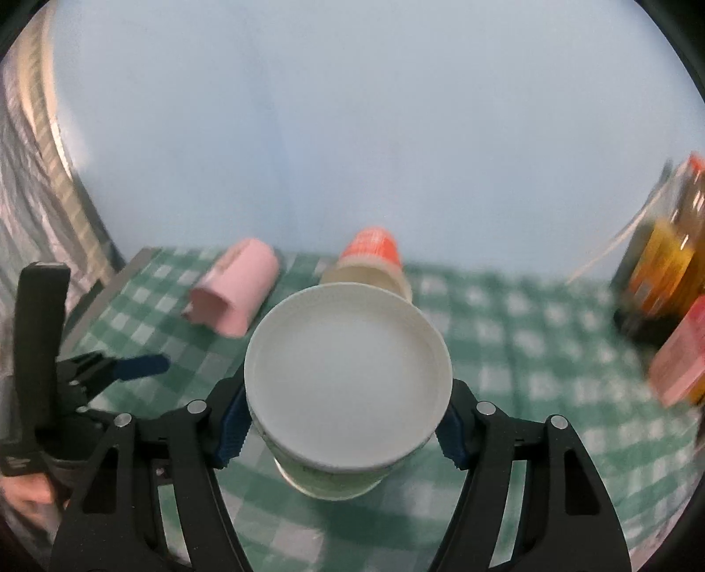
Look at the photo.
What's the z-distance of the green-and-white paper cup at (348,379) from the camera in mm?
About 76 mm.

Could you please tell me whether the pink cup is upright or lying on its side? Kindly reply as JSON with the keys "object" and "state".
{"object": "pink cup", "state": "lying on its side"}

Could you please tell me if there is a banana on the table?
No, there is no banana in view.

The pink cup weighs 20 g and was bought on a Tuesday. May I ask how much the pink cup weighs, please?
It weighs 20 g.

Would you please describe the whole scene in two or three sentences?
A black gripper holds a pale cup-like object above a table covered with a green and white checked cloth. Behind it are a pink cup and an orange-red and cream cup, with a bottle and a pink object at the right edge. A plain light blue surface fills the background.

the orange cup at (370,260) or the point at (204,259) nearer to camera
The orange cup at (370,260).

